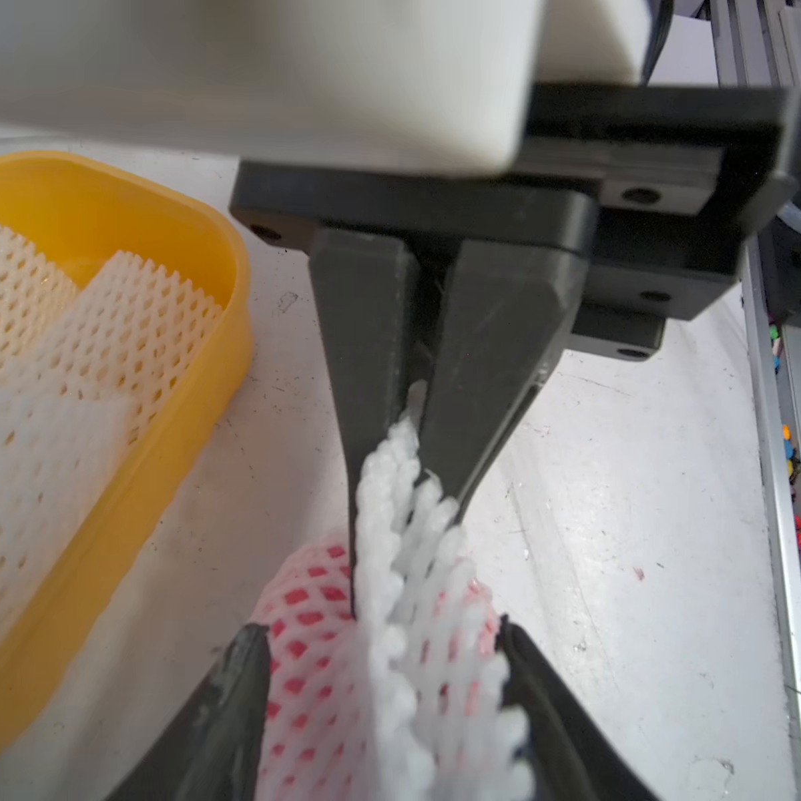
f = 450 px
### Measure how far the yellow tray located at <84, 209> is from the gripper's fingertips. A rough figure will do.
26 cm.

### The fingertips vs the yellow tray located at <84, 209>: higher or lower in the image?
Lower.

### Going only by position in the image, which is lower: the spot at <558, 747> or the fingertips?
The spot at <558, 747>.

